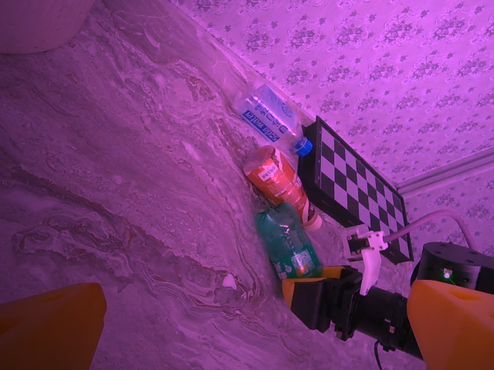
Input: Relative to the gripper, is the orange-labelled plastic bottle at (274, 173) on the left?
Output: No.
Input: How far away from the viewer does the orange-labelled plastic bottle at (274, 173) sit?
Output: Around 429 mm.
